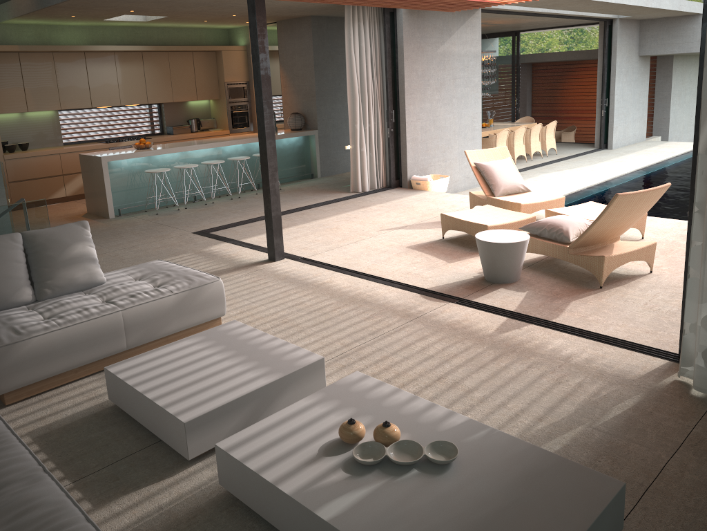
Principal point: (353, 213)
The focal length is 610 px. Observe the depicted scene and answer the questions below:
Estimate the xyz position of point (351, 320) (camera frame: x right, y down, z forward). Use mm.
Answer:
(-18, 810, 4660)

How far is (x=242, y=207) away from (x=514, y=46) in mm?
12047

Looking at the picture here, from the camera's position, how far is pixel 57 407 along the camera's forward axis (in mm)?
3584

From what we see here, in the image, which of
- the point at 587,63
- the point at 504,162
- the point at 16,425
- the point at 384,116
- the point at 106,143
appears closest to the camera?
the point at 16,425

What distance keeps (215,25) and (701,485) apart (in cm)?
1125

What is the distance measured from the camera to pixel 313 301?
511 centimetres

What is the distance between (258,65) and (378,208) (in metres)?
3.39

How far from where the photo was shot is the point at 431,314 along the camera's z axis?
469 cm

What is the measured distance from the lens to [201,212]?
29.3 feet

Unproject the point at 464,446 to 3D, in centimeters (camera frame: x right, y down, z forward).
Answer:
(47, 99, 259)

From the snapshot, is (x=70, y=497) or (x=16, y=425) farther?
(x=16, y=425)

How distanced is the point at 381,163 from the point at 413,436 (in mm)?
7655

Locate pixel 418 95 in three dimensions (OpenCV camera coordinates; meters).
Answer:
(1.08, -1.95, 10.06)

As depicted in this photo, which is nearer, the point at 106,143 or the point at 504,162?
the point at 504,162

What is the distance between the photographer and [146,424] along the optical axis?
3.21 m

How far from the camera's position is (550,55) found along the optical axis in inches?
710

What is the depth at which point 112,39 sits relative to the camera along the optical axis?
36.7 feet

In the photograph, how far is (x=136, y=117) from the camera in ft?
38.8

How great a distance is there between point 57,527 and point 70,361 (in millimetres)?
1976

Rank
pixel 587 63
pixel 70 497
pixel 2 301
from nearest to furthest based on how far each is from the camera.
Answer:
pixel 70 497, pixel 2 301, pixel 587 63

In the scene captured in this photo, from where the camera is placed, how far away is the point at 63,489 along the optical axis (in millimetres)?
2216

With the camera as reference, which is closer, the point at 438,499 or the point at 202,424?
the point at 438,499

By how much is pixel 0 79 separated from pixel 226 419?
8.80 metres
